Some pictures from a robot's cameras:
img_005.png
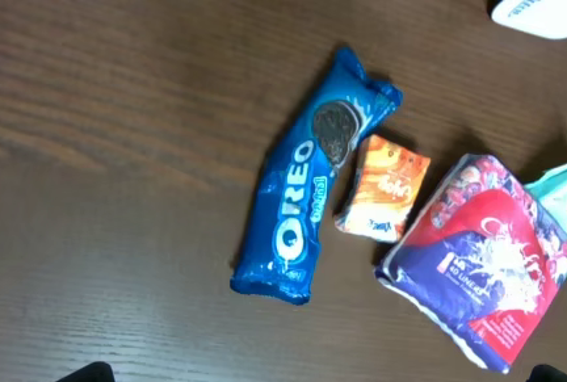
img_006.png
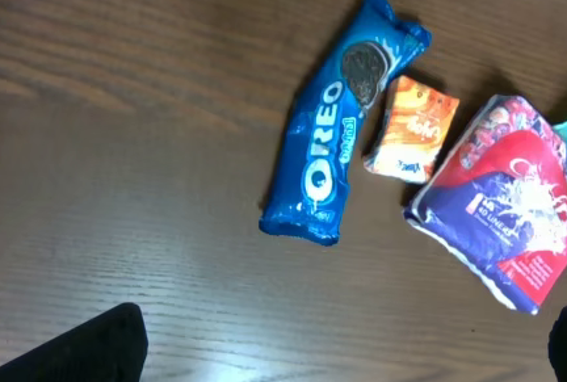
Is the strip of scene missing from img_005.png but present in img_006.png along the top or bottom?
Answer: bottom
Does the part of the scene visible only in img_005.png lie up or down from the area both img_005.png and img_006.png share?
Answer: up
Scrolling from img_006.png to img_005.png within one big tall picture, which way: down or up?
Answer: up
